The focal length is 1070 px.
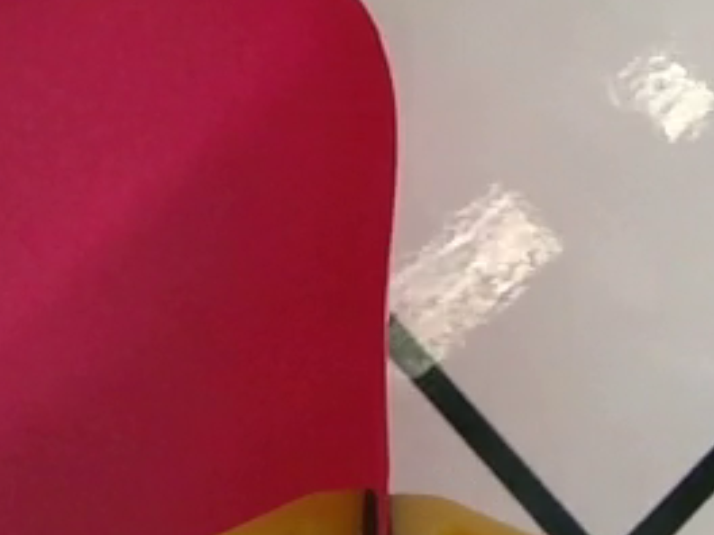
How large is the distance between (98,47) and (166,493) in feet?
0.189

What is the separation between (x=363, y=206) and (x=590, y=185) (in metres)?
0.031

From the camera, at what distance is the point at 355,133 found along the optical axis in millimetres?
140

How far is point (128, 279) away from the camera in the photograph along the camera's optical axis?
134 millimetres

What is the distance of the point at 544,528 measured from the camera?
13.4cm

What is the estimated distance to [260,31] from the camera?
141 millimetres

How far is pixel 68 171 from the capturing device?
0.136 meters

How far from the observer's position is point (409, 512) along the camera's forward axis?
0.290 ft

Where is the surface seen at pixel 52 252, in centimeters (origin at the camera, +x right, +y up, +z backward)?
(-3.8, 0.2, -13.4)

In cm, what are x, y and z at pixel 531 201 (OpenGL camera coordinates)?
(2.3, 0.9, -14.1)

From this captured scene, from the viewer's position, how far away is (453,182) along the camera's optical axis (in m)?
0.140

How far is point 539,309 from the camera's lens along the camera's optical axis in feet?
0.454

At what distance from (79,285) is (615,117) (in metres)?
0.074

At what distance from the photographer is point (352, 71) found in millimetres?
142

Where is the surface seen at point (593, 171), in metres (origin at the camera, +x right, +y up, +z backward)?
(0.032, 0.013, -0.142)

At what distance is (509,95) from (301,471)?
0.056 metres

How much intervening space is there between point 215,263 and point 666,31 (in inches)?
2.75
